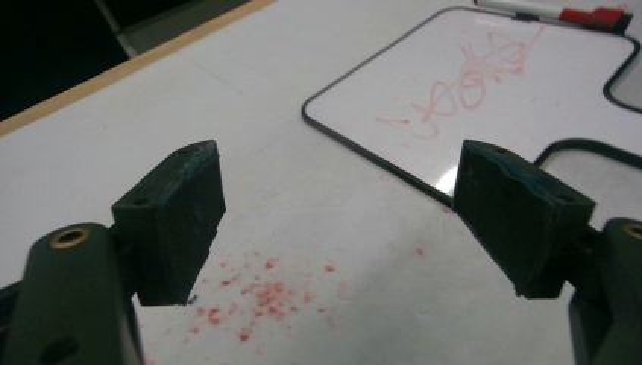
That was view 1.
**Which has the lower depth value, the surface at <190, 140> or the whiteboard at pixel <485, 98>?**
the whiteboard at pixel <485, 98>

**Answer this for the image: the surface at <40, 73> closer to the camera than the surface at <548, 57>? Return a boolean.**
false

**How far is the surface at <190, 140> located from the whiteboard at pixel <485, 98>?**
approximately 8.8 inches

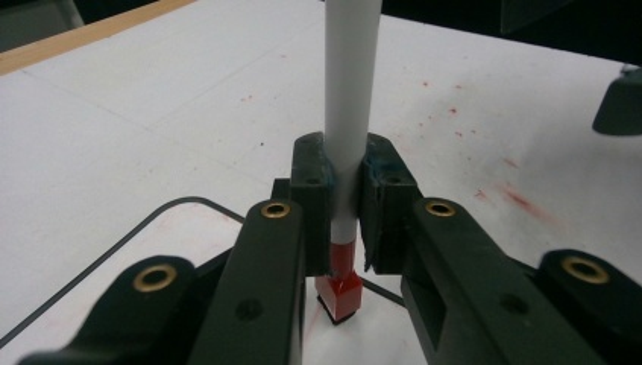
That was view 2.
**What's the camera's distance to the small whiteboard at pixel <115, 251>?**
approximately 5.9 inches

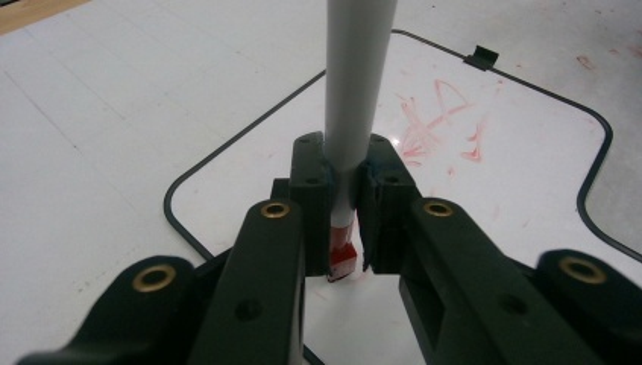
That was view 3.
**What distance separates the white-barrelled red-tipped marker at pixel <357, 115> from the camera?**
approximately 3.2 inches

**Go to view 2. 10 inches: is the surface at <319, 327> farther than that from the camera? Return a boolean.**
false

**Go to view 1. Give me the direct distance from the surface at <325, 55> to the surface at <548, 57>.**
approximately 7.2 inches

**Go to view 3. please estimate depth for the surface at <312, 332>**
approximately 5.0 inches

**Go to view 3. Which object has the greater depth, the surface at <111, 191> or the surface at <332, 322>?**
the surface at <111, 191>

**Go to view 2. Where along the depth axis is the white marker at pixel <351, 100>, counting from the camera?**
approximately 3.0 inches

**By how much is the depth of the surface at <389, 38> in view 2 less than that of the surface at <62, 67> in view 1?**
41.3 inches

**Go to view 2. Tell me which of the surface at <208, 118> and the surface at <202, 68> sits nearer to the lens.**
the surface at <208, 118>

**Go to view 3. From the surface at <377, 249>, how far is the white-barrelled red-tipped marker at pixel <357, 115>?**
approximately 1.3 inches

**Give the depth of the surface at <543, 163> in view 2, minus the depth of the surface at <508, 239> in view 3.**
2.1 inches

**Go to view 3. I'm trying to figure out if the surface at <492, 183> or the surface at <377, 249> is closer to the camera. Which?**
the surface at <377, 249>

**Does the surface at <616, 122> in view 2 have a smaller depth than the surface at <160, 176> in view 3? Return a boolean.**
true

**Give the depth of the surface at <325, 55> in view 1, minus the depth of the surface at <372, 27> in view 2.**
9.9 inches

